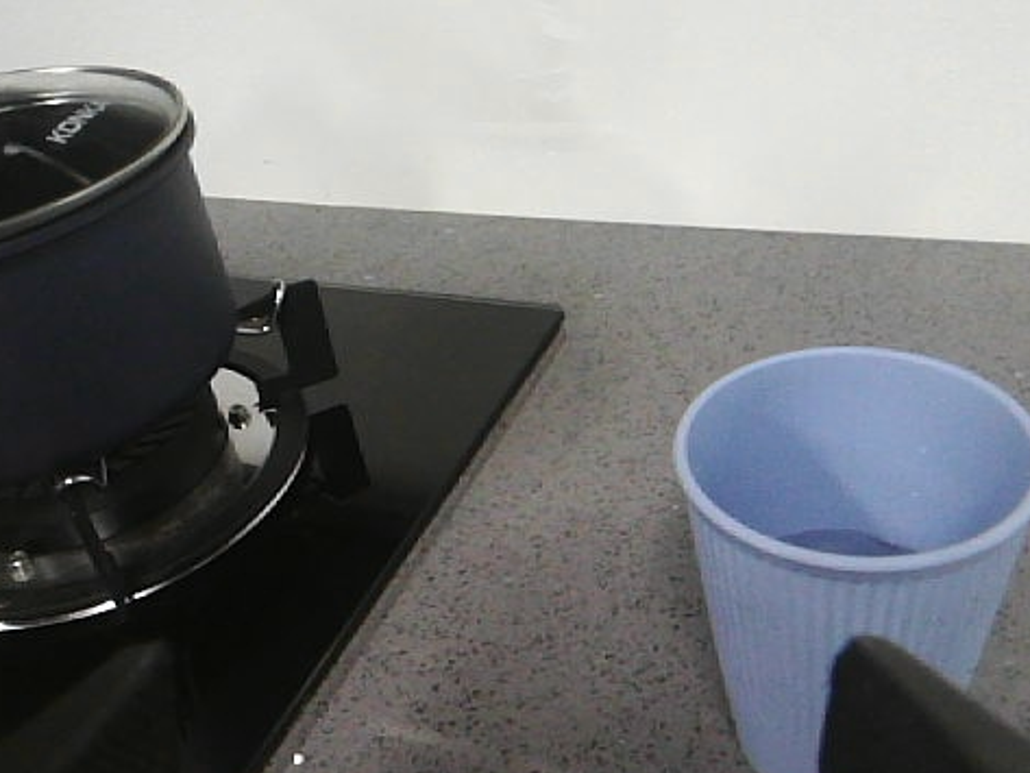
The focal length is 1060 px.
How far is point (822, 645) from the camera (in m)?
0.242
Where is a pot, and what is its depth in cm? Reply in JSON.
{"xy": [20, 297], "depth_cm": 31.6}
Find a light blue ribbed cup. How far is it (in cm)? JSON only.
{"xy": [867, 484], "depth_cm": 30.0}
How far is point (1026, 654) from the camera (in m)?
0.326
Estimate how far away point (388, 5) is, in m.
0.572
